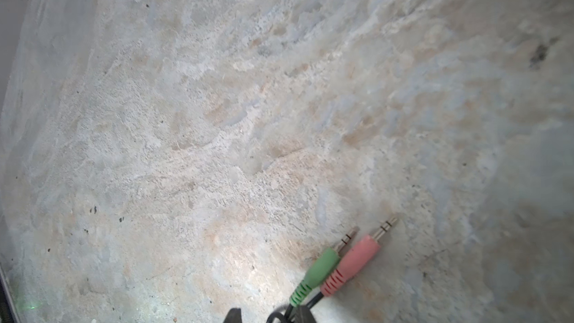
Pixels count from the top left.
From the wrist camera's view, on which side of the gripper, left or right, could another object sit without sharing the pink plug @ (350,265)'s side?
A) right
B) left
B)
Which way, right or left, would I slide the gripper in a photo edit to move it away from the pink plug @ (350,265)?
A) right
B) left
B)
